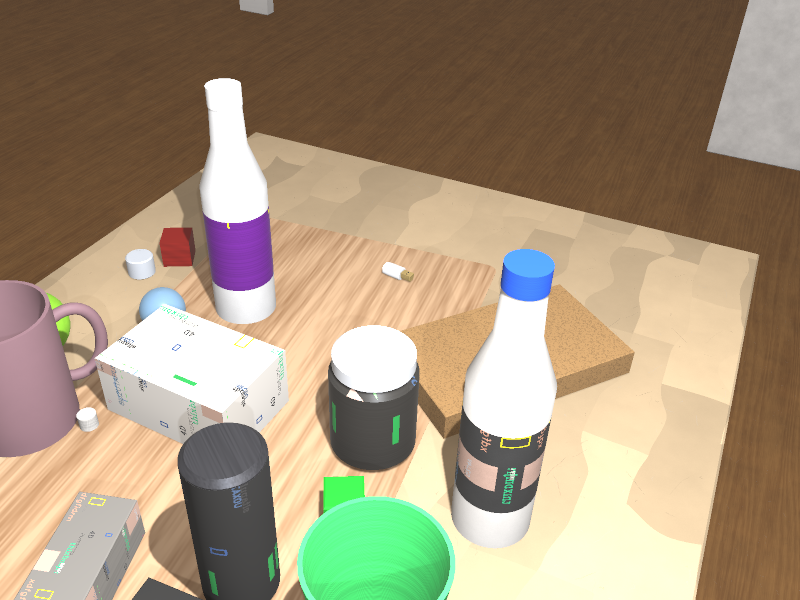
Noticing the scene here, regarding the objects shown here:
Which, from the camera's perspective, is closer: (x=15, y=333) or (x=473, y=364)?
(x=473, y=364)

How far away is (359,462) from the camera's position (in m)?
0.632

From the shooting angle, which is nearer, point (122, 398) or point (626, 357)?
point (122, 398)

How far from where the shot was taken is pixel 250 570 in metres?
0.510

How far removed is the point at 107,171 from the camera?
244.4 centimetres

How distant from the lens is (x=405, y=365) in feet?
1.951

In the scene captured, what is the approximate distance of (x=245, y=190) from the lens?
2.315 feet

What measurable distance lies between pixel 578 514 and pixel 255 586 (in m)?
0.249

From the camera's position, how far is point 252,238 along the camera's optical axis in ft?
2.408

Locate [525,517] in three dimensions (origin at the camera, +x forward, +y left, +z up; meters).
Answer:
(0.579, -0.090, -0.156)

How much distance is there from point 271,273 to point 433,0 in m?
3.478

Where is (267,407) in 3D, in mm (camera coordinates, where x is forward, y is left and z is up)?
(670, 110, -89)

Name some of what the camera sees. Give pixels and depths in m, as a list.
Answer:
- mug (38, 368): 0.613 m
- plug (397, 272): 0.847 m

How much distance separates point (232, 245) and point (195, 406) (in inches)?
6.81

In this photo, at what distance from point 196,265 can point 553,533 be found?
47.5cm

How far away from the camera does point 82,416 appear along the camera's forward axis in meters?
0.662

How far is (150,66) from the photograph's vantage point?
10.280 ft

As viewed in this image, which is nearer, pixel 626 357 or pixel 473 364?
pixel 473 364
